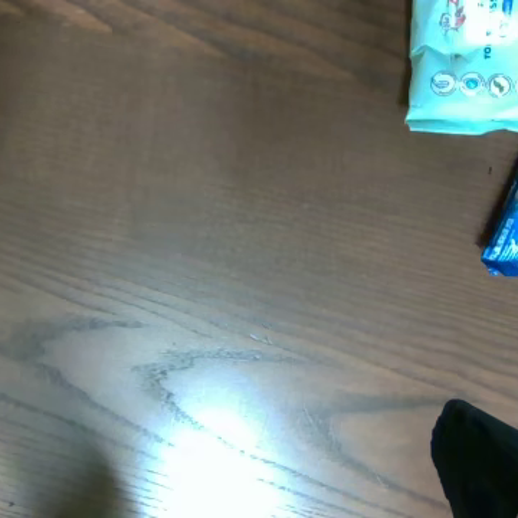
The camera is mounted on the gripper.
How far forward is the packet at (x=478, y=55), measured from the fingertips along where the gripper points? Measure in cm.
21.2 cm.
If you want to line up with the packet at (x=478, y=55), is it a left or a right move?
Right.
